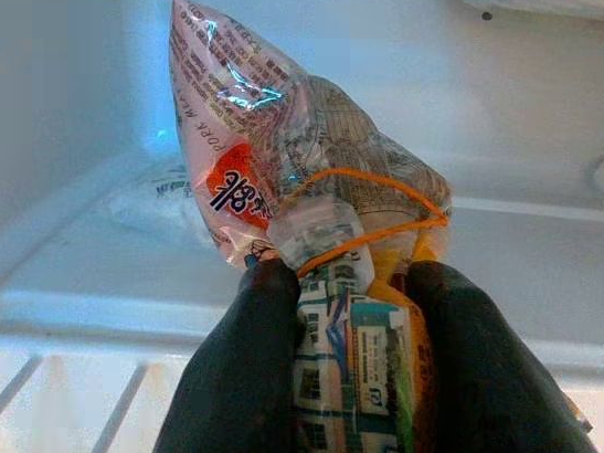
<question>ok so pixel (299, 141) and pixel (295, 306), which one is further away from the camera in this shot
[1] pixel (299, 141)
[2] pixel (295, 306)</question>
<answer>[1] pixel (299, 141)</answer>
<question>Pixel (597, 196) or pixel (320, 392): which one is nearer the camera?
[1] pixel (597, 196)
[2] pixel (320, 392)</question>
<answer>[2] pixel (320, 392)</answer>
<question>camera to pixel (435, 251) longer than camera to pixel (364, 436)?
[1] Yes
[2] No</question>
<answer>[1] Yes</answer>
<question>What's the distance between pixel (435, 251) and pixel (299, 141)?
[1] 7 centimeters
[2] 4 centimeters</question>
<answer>[2] 4 centimeters</answer>
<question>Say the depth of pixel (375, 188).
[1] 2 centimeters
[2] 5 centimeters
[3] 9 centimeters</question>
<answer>[3] 9 centimeters</answer>
